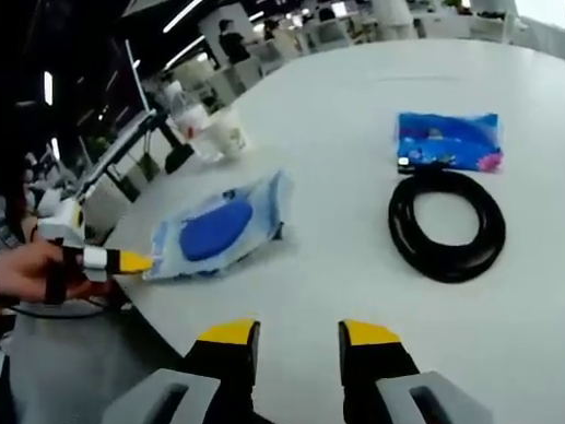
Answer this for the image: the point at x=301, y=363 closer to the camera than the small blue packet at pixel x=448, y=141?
Yes.
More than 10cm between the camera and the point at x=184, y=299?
Yes.
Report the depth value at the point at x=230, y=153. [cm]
I'd estimate 38.3cm.
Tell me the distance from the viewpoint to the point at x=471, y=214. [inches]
That's 5.9in.
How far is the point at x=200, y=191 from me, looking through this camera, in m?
0.376m.
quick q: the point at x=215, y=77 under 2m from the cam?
No.
